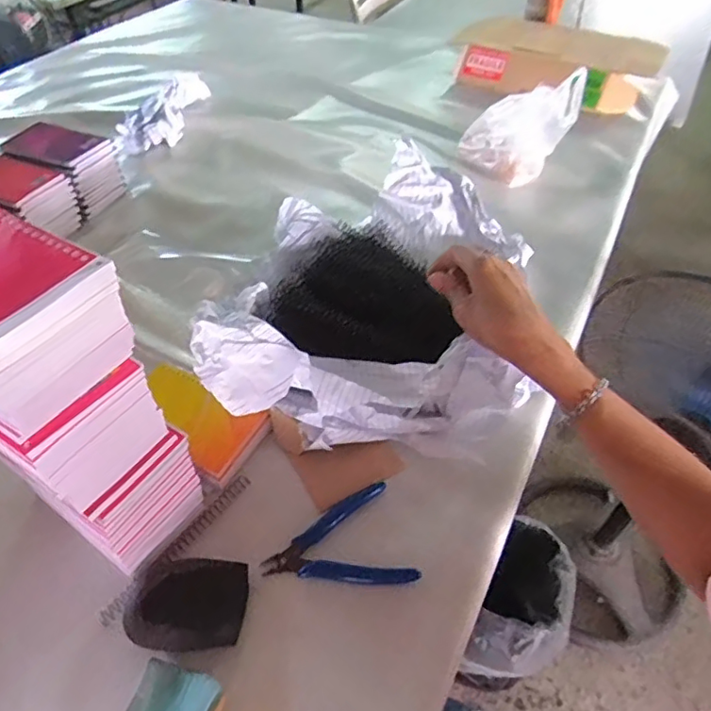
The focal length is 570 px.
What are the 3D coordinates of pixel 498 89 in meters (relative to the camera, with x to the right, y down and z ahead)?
(0.254, -0.474, 1.020)

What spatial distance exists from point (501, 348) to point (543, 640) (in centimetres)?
60.9

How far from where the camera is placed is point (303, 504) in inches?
20.14

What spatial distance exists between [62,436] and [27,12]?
1610mm

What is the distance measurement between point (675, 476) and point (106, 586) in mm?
440

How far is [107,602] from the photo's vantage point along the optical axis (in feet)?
1.44

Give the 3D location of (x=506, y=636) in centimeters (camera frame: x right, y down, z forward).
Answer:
(22.6, 42.0, 86.0)

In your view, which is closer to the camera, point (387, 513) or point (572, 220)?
point (387, 513)

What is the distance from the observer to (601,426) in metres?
0.43

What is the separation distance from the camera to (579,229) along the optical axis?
779 millimetres

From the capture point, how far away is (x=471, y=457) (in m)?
0.52

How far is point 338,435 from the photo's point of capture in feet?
1.68

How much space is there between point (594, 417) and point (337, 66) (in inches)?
45.51

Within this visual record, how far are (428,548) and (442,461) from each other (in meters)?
0.09

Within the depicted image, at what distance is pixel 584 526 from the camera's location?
1.21 meters

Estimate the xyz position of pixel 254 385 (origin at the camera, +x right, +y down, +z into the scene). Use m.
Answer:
(-0.089, 0.026, 0.494)

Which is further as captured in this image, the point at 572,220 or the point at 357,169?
the point at 357,169

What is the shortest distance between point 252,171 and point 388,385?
525 millimetres

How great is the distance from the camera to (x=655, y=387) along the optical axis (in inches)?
28.35

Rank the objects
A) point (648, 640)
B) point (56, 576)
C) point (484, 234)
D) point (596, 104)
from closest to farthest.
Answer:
point (56, 576) < point (484, 234) < point (596, 104) < point (648, 640)

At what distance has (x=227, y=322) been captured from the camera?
1.625ft

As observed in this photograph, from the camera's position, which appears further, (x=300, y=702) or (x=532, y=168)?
(x=532, y=168)

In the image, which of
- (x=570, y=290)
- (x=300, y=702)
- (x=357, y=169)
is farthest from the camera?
(x=357, y=169)
